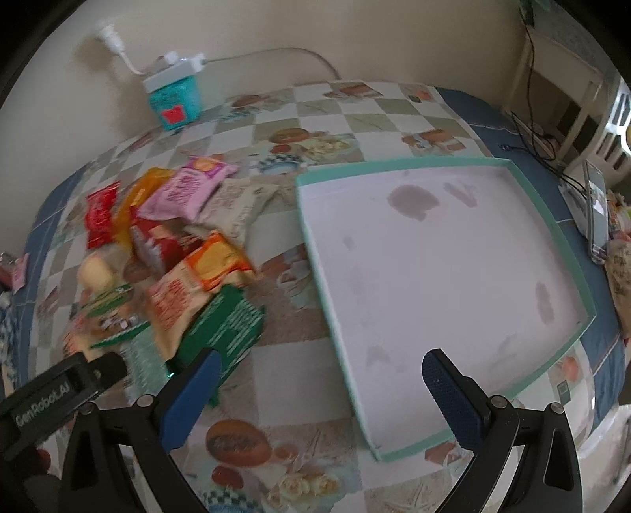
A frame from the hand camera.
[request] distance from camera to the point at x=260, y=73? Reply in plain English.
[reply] Maybe 33.4 centimeters.
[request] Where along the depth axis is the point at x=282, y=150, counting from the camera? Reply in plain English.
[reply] It's about 26.9 centimeters away.
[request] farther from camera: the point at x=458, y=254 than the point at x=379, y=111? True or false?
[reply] False.
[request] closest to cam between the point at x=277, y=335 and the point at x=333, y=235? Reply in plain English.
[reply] Should be the point at x=277, y=335.
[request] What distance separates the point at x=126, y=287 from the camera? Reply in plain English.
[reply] It's 20.2 centimeters away.
